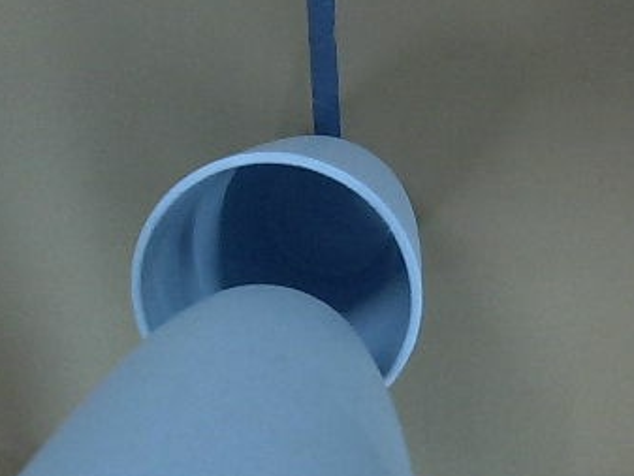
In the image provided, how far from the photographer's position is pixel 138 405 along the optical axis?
0.137 meters

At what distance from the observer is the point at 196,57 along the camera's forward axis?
32.6cm

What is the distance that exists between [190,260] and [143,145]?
8.2cm

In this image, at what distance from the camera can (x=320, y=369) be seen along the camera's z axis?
16.1cm

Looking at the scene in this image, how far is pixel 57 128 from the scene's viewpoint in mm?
343

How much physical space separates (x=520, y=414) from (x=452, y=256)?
0.070 m

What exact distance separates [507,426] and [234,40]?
18.0cm

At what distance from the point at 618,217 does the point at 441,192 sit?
0.064 m

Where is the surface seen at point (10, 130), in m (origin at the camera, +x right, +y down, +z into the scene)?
(-0.118, -0.041, 0.346)

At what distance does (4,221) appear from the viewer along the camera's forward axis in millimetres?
357

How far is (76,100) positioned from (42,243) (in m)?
0.060

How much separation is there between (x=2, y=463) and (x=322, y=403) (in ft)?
0.938

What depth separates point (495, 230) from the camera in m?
0.321

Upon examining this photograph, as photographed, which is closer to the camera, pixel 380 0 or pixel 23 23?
pixel 380 0

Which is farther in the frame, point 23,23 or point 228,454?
point 23,23

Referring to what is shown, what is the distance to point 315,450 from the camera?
0.131 meters

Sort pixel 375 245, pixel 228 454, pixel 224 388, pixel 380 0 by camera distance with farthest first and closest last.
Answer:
pixel 375 245
pixel 380 0
pixel 224 388
pixel 228 454

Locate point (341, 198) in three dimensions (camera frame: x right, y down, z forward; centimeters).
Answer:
(0.9, -1.5, 32.6)

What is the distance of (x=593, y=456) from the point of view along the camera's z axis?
1.102 feet

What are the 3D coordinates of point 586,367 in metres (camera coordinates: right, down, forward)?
(0.103, 0.049, 0.328)

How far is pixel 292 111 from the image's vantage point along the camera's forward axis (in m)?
0.324

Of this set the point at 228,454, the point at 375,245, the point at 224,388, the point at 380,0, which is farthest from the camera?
the point at 375,245

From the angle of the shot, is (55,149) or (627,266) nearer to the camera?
(627,266)
